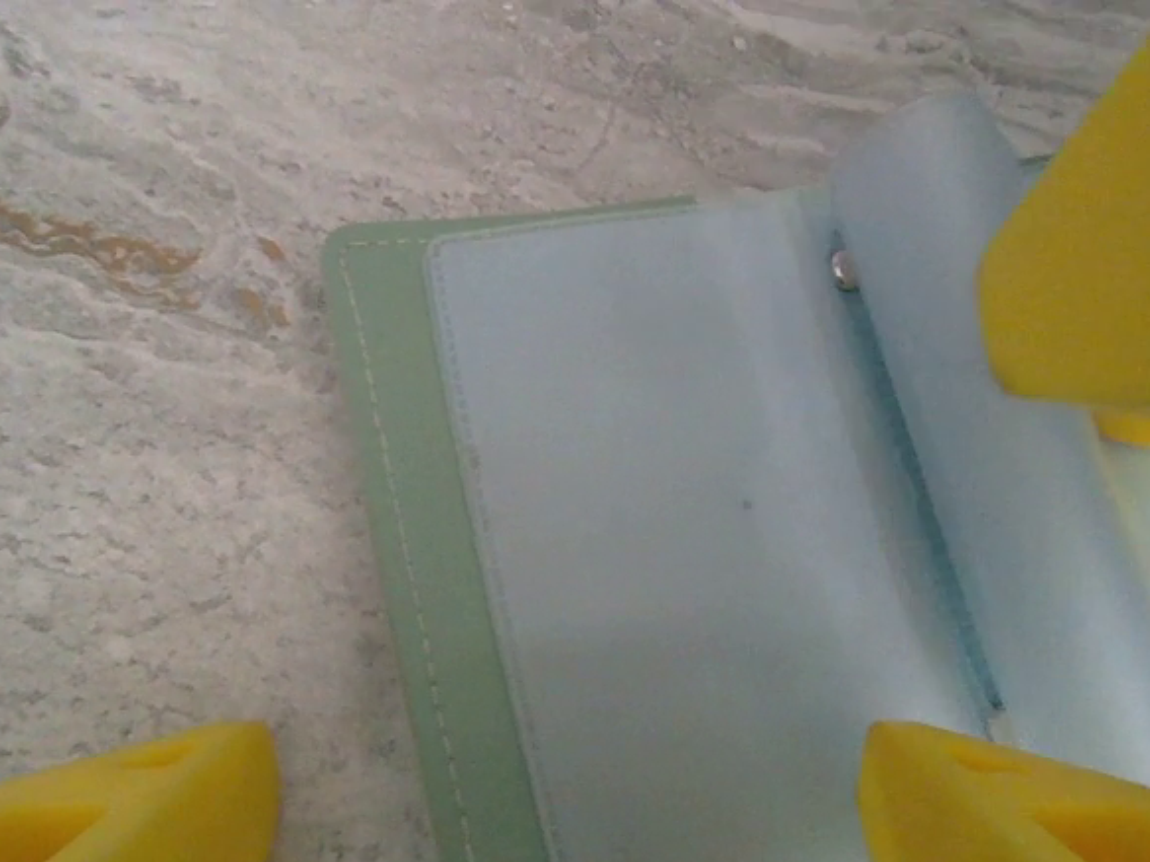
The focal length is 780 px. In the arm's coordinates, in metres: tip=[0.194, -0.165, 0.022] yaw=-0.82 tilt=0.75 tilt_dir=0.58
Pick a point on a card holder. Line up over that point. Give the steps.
Card holder: pixel (705, 592)
Where the gripper would land: (563, 764)
Error right in the picture ≈ 0.019 m
Error up in the picture ≈ 0.022 m
Picture right, in the arm's axes = (cos(yaw), sin(yaw)) = (cos(-0.82), sin(-0.82)) = (0.682, -0.731)
Picture up, in the arm's axes = (-sin(yaw), cos(yaw)) = (0.731, 0.682)
Move = error right × picture right + error up × picture up = 0.019 × (0.682, -0.731) + 0.022 × (0.731, 0.682) = (0.029, 0.001) m
Goal = tip + move = (0.194, -0.165) + (0.029, 0.001) = (0.223, -0.164) m
Length of the move = √(0.029² + 0.001²) = 0.029 m
Already lined up (within 0.02 m)? 0.029 ≥ 0.02, so no
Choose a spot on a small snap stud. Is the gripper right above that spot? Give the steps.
Small snap stud: pixel (839, 265)
Where the gripper would land: (563, 764)
Error right in the picture ≈ 0.040 m
Error up in the picture ≈ 0.069 m
Picture right, in the arm's axes = (cos(yaw), sin(yaw)) = (cos(-0.82), sin(-0.82)) = (0.682, -0.731)
Picture up, in the arm's axes = (-sin(yaw), cos(yaw)) = (0.731, 0.682)
Move = error right × picture right + error up × picture up = 0.040 × (0.682, -0.731) + 0.069 × (0.731, 0.682) = (0.078, 0.018) m
Goal = tip + move = (0.194, -0.165) + (0.078, 0.018) = (0.272, -0.147) m
Length of the move = √(0.078² + 0.018²) = 0.080 m
Lined up (within 0.02 m)? 0.080 ≥ 0.02, so no
